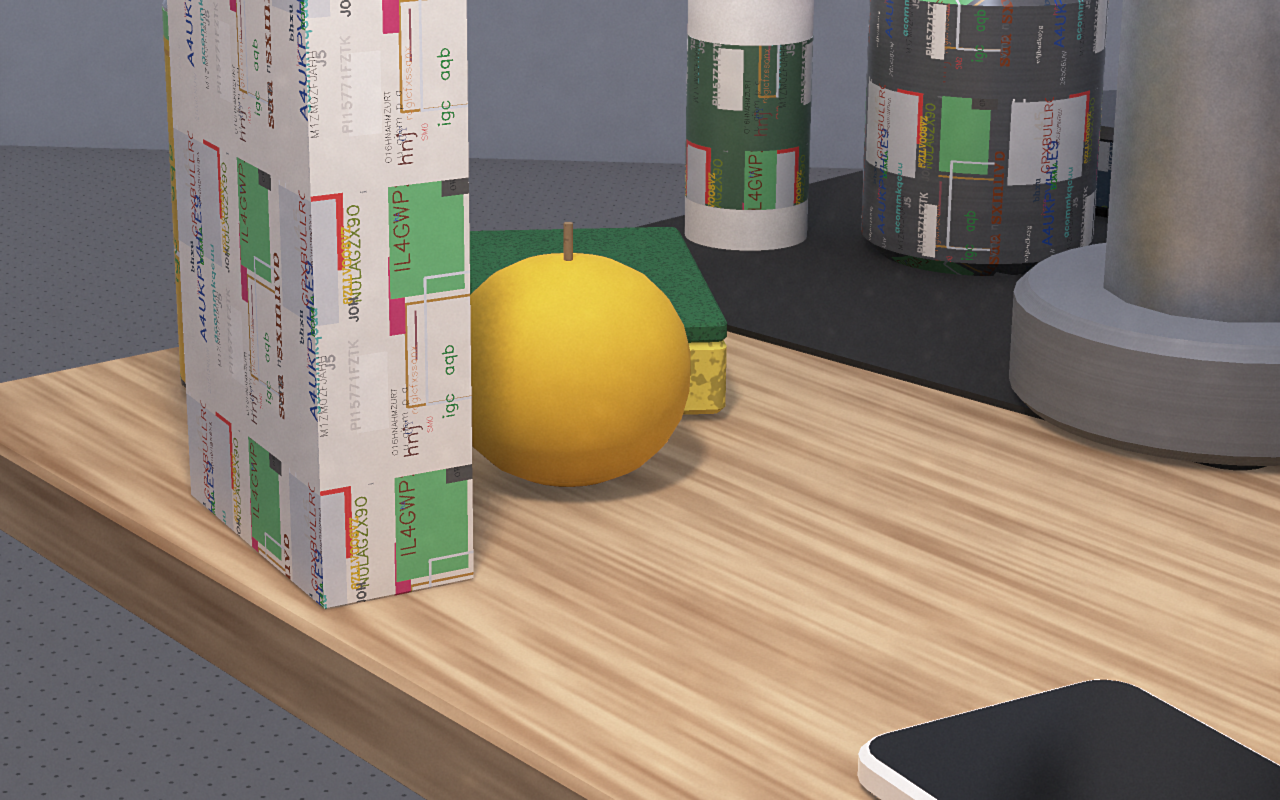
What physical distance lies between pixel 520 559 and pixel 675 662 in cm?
7.4

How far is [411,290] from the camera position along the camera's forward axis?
608 millimetres

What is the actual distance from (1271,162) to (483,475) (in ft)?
0.769

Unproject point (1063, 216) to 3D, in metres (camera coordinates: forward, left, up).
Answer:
(0.899, -0.147, 0.064)

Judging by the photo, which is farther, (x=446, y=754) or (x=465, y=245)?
(x=465, y=245)

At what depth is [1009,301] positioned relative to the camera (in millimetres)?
873

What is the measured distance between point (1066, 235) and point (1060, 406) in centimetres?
17.6

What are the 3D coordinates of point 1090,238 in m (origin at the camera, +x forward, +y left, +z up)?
(0.920, -0.160, 0.058)

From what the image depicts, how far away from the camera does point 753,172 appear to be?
3.032 ft

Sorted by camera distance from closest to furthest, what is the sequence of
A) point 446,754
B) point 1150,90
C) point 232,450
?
point 446,754, point 232,450, point 1150,90

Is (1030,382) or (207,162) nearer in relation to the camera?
(207,162)

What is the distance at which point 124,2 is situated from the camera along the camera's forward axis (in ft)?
13.318

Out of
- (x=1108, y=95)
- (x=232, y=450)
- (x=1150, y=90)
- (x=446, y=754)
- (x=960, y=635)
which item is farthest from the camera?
(x=1108, y=95)

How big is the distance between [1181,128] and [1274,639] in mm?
171

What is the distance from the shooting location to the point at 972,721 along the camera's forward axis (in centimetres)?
54.7

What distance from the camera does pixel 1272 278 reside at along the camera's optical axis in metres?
0.725

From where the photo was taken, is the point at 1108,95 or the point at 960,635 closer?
the point at 960,635

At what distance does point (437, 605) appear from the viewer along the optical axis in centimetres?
62.5

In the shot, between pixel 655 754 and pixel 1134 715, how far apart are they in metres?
0.102

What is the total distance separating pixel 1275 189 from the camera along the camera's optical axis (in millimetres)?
717

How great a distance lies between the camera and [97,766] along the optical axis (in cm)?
205.2

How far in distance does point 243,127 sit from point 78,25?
3.586 m

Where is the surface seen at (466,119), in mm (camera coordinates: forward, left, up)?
(603, 41, 66)
